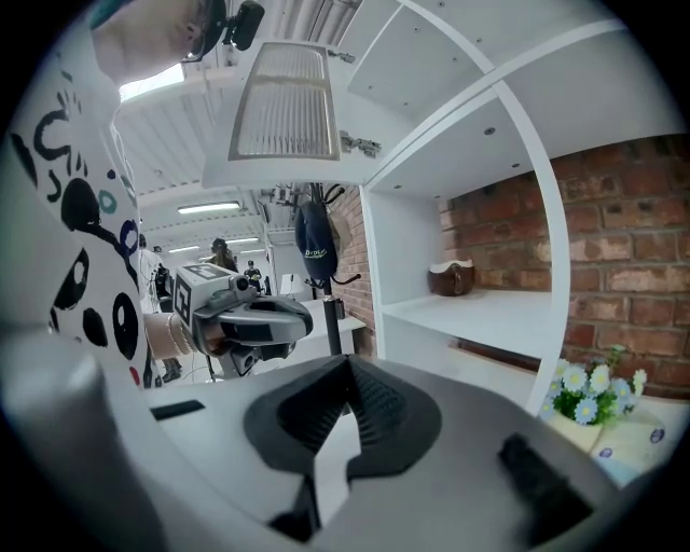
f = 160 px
How much distance separates the camera from point (482, 274)? In cm, please. -> Approximately 37.2 centimetres
How much distance separates the camera from point (471, 180)? In cm, please. -> Approximately 24.8 centimetres
How much distance separates the camera from the cup at pixel (451, 278)? In cm, please. -> Approximately 28.7 centimetres
How much distance separates the camera from point (305, 225)? In cm, please. -> Approximately 55.0 centimetres
How much distance separates the camera from point (451, 302)? In cm, please. -> Approximately 27.0 centimetres
How much distance separates the camera from point (343, 130)? In cm, please. -> Approximately 28.8 centimetres
How far does the camera sit from point (419, 249)? In cm, please. -> Approximately 35.2 centimetres
camera to point (406, 179) distance pls
In cm, please. -> Approximately 26.1 centimetres
